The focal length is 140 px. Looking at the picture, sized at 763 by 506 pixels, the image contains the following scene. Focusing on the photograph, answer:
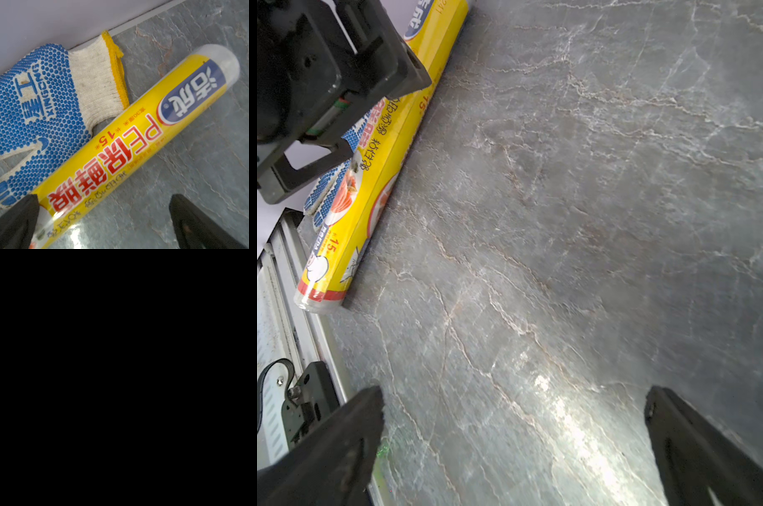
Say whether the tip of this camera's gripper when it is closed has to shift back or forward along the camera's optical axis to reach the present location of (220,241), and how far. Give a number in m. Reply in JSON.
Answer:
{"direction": "back", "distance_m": 0.035}

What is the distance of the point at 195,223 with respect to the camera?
72 millimetres

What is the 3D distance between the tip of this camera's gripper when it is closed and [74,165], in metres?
0.029

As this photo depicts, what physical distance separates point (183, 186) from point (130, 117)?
0.282 feet

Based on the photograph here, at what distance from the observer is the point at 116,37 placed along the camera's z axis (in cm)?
14.1

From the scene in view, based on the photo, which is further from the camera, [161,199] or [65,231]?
[161,199]

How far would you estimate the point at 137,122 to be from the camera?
0.106 meters

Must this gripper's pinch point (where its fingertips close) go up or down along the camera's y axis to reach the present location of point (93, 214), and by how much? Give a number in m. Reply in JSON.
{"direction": "down", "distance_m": 0.031}

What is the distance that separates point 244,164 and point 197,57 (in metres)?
0.107

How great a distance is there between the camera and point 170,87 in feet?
0.367

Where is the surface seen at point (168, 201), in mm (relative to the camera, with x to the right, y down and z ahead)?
(39, 67, 141)

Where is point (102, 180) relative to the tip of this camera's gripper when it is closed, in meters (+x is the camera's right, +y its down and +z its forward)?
(0.000, -0.012, 0.005)

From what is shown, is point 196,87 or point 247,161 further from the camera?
point 247,161

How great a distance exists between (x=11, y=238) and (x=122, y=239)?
4.11 inches

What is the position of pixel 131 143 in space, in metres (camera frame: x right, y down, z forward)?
(0.004, 0.012, 0.103)

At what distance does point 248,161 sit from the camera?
15.5cm

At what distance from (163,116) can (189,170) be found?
0.225 ft

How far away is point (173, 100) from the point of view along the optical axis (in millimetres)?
109

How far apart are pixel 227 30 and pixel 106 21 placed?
12.2 cm

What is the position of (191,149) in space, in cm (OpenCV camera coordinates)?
(6.1, 2.2, 14.7)

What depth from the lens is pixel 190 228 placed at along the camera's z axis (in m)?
0.078

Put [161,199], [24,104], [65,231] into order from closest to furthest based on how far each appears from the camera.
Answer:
1. [65,231]
2. [24,104]
3. [161,199]

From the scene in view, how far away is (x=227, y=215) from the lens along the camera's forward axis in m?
0.149

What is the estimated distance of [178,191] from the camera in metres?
0.143

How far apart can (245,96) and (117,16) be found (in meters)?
0.146

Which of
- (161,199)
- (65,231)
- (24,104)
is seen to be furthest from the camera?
(161,199)
